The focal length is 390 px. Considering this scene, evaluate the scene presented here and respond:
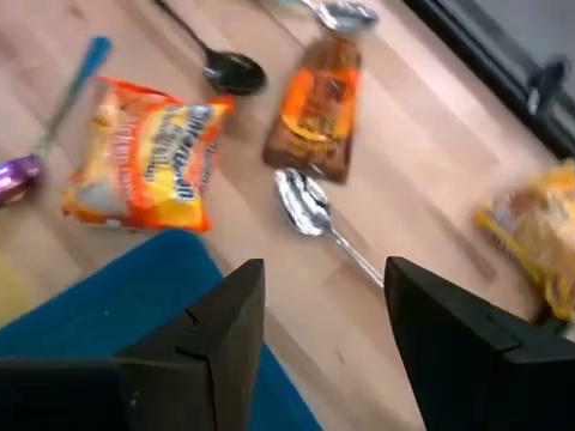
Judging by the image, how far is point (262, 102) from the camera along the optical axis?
356mm

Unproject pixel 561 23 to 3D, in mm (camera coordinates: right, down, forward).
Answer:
(318, -223, 440)

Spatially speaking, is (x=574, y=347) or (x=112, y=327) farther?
(x=112, y=327)

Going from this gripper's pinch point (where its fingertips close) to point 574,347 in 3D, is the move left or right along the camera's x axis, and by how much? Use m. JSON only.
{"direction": "right", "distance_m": 0.034}

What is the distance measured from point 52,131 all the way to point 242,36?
7.39 inches

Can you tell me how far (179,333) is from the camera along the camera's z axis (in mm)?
67

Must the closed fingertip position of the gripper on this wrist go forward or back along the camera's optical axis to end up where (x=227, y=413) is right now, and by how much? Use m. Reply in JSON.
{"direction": "back", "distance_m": 0.039}

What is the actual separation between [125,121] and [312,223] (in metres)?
0.162

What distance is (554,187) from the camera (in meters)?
0.341

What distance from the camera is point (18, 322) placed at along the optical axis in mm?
218

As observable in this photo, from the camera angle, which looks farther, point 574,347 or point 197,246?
point 197,246

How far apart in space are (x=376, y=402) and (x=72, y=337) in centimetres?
23.3

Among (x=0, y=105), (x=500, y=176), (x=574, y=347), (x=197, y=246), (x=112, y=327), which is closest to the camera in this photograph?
(x=574, y=347)

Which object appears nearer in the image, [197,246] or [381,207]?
[197,246]

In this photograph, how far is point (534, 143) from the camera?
0.388 meters

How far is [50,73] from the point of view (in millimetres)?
335

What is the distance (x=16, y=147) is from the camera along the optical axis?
315 millimetres

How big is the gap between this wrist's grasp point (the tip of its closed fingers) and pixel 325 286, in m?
0.217

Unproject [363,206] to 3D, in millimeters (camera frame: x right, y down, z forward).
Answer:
(67, -8, 345)

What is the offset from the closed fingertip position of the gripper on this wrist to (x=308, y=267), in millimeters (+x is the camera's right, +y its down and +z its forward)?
(4, 25, 215)

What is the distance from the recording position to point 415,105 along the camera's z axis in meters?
0.378

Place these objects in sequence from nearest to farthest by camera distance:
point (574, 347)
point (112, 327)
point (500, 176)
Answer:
1. point (574, 347)
2. point (112, 327)
3. point (500, 176)

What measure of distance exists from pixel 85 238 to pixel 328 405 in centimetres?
22.8

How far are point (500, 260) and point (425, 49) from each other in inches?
8.81

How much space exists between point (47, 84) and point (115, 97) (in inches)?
3.03

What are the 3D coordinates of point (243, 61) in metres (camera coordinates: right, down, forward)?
(-0.038, -0.133, 0.337)

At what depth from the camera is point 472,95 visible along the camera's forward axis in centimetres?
39.2
